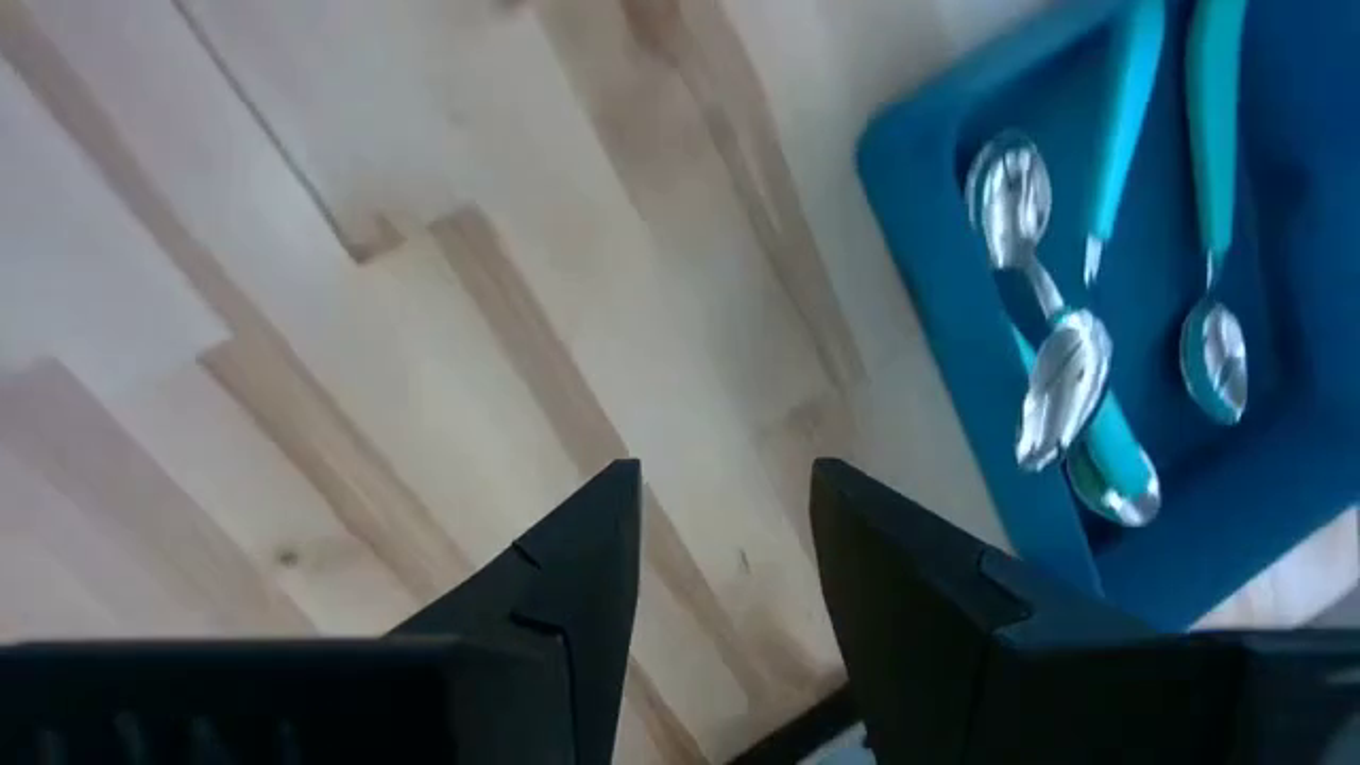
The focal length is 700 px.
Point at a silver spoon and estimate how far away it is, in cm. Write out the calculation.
Location: (1008, 190)
Endpoints: (1012, 133), (1072, 442)
Size in the image = √((1072 − 1012)² + (442 − 133)²) = 315 px
Actual size ≈ 11.2 cm
Distance = focal length × actual size / size in the image = 700 × 11.2 / 315 = 24.9 cm
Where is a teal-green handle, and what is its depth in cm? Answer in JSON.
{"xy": [1220, 56], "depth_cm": 27.3}
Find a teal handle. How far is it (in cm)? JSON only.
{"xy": [1140, 30], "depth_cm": 24.7}
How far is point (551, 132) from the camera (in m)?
0.225
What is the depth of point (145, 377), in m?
0.213
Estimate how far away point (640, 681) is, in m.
0.304
